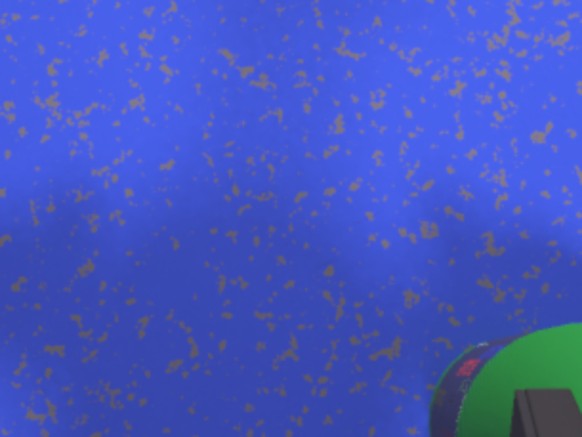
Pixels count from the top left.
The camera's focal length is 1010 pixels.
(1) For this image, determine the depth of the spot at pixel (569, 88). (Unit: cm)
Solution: 38.6
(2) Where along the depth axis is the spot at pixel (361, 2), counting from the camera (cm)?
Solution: 39.7
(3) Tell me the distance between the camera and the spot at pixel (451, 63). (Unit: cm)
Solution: 39.1
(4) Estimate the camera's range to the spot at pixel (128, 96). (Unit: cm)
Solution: 39.9
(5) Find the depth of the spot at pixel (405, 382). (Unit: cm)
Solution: 37.5
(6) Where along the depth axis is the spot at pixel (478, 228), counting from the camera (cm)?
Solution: 38.1
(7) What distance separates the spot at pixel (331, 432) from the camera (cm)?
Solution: 37.5
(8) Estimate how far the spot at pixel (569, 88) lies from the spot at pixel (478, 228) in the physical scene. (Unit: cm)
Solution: 6.5
